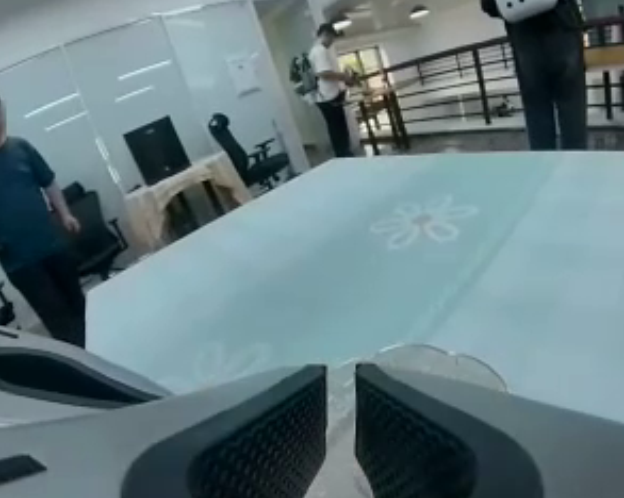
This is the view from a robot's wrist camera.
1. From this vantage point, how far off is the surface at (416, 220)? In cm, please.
46.5
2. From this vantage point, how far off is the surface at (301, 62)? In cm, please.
289.4
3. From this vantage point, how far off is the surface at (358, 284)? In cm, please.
38.6
